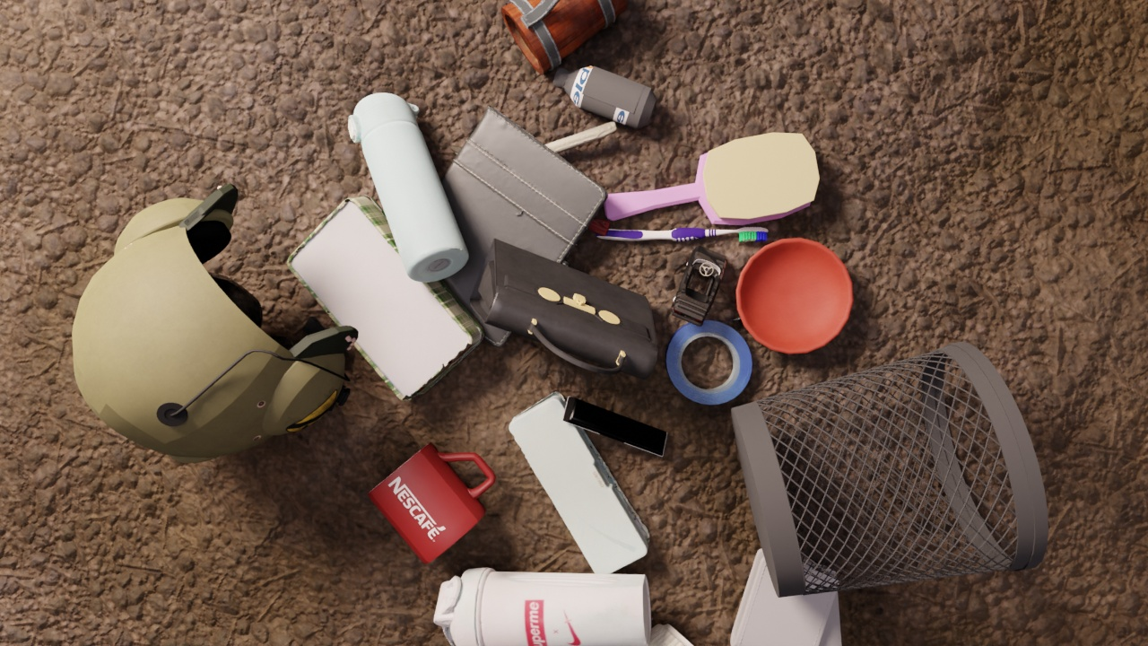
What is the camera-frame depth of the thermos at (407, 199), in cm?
85.2
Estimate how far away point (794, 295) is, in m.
0.86
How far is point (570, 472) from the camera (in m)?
0.86
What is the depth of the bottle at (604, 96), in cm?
87.8
